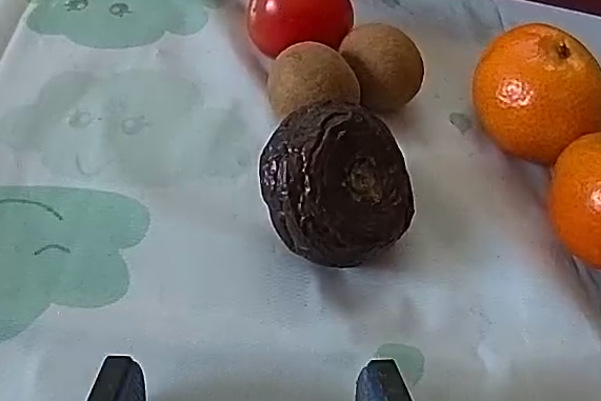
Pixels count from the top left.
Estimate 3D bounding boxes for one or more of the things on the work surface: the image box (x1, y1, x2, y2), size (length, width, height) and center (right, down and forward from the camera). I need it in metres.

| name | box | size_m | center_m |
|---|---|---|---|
| dark dried fruit | [259, 102, 414, 267] | [0.035, 0.028, 0.029] | [0.009, 0.001, 0.146] |

